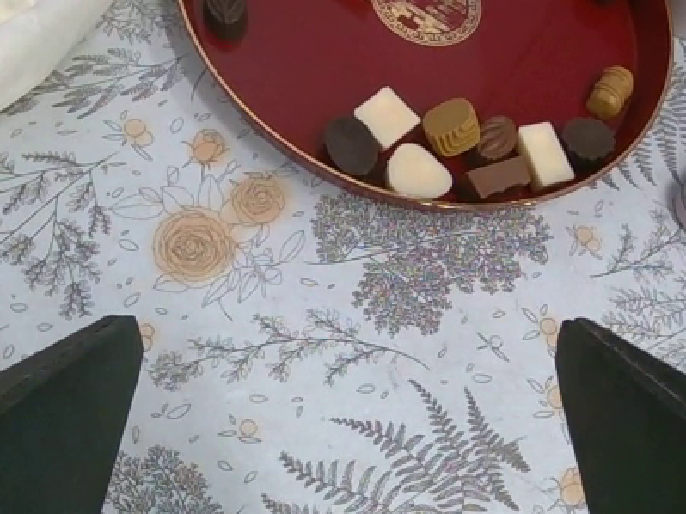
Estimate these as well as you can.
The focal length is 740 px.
**Question:** The point at [293, 361] is how far from the camera? Answer in cm. Format: JSON
**Answer:** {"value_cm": 35.4}

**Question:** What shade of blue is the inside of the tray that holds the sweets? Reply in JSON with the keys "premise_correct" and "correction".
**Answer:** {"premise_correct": false, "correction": "The inside of the tray is dark red, not blue."}

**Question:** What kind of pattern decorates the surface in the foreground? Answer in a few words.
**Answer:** Flowers, ferns and leafy sprigs

**Question:** For this image, determine the depth of the red round tray near [306, 57]. Answer in cm. Format: JSON
**Answer:** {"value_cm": 41.2}

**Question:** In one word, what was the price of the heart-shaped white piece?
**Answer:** Unknown

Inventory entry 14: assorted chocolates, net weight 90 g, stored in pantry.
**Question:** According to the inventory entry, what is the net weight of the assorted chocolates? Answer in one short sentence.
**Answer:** The net weight is 90 g.

